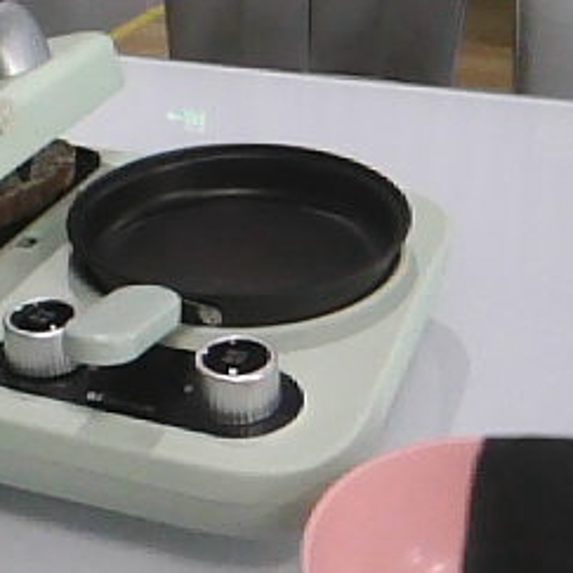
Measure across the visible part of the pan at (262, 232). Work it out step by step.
Actual span ≈ 15.6 cm
Edges: (69, 234), (404, 234)
Apparent span = 404 - 69 = 335 px
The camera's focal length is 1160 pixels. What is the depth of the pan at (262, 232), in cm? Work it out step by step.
Depth = focal length · actual span / apparent span = 1160 · 15.6 / 335 = 54.0 cm
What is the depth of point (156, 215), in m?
0.60
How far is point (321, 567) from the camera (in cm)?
37.1
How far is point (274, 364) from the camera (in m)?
0.43
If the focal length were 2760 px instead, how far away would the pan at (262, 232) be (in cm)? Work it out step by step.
Depth = focal length · actual span / apparent span = 2760 · 15.6 / 335 = 128.5 cm
